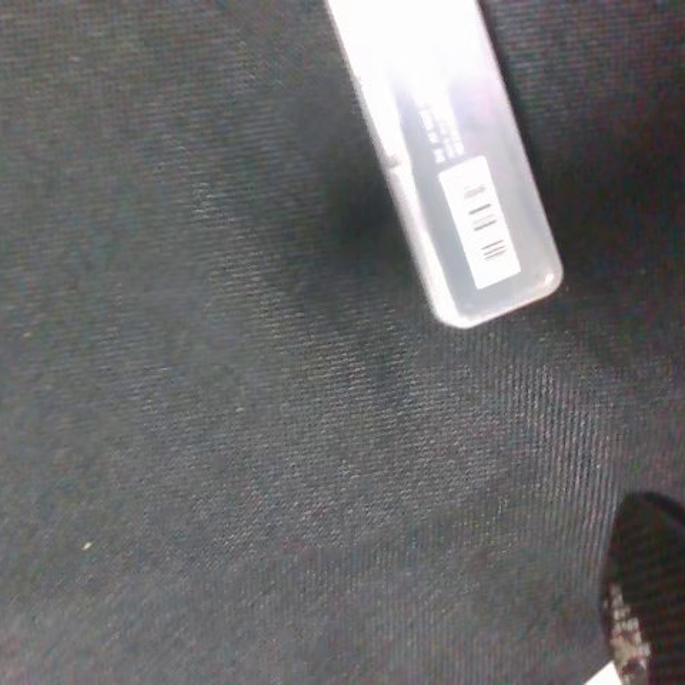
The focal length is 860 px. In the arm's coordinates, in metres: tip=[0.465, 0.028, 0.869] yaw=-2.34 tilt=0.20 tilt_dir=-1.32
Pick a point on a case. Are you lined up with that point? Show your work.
Case: pixel (444, 159)
Where the gripper would land: (206, 345)
Gap right in the image ≈ 0.065 m
Gap up in the image ≈ 0.053 m
Image right, in the arm's axes = (cos(yaw), sin(yaw)) = (cos(-2.34), sin(-2.34)) = (-0.696, -0.718)
Image up, in the arm's axes = (-sin(yaw), cos(yaw)) = (0.718, -0.696)
Move = gap right × image right + gap up × image up = 0.065 × (-0.696, -0.718) + 0.053 × (0.718, -0.696) = (-0.007, -0.084) m
Goal = tip + move = (0.465, 0.028) + (-0.007, -0.084) = (0.458, -0.056) m
Distance to move = √((-0.007)² + (-0.084)²) = 0.084 m
Lined up (within 0.02 m)? 0.084 ≥ 0.02, so no
